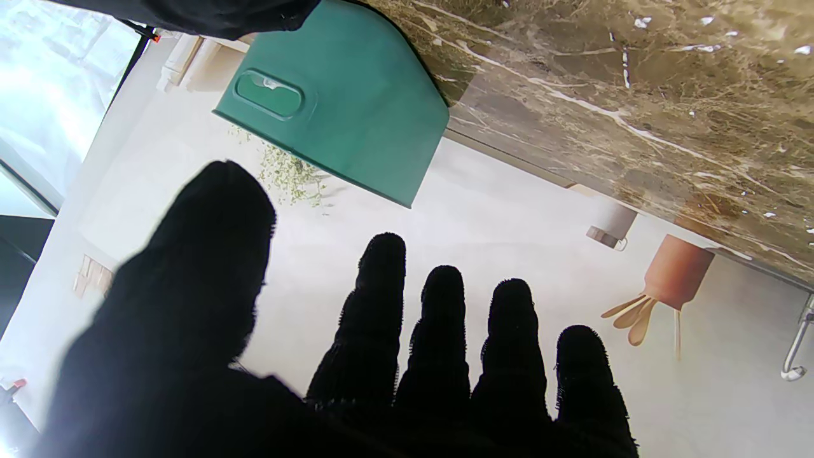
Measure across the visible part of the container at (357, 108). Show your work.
Physical span ≈ 24.3 cm
Opposite edges: (253, 40), (441, 137)
Span in pixels = √((441 − 253)² + (137 − 40)²) = 212 px
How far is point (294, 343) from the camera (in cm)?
71.8
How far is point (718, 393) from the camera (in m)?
0.487
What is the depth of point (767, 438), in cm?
46.3
